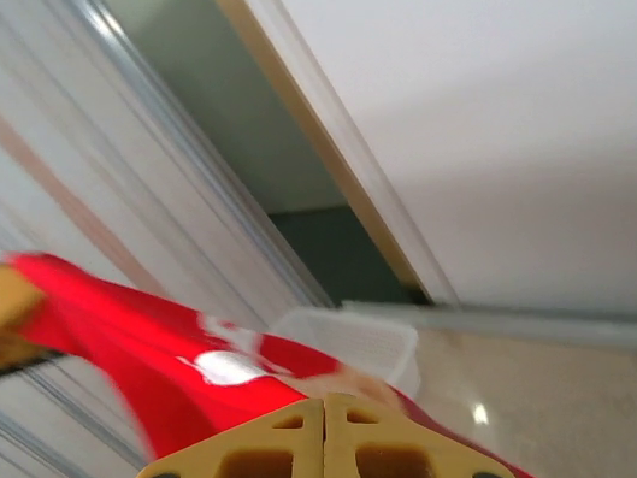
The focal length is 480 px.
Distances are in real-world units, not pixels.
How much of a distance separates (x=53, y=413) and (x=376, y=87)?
2.351 feet

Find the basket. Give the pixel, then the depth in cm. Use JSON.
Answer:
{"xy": [357, 335], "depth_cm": 83.6}

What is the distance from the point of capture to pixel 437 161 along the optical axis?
28.35 inches

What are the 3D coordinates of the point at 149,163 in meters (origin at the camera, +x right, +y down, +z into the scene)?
(-0.307, -0.138, 0.869)

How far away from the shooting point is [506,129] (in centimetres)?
61.1

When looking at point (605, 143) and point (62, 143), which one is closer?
point (605, 143)

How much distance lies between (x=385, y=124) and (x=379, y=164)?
0.09m

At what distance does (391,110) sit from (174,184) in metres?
0.43

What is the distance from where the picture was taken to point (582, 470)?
1.740 ft

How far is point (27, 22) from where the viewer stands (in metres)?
0.75

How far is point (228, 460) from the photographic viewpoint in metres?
0.06

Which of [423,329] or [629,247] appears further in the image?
[423,329]

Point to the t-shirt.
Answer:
(146, 341)

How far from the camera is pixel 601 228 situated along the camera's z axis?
625 millimetres

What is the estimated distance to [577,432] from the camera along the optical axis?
1.853 ft

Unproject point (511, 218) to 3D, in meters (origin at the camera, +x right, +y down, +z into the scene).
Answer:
(0.290, -0.031, 0.709)

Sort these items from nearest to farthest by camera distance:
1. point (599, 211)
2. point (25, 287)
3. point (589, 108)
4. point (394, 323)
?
point (25, 287) < point (589, 108) < point (599, 211) < point (394, 323)

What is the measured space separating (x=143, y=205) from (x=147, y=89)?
0.675 ft

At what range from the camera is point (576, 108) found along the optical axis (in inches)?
21.21
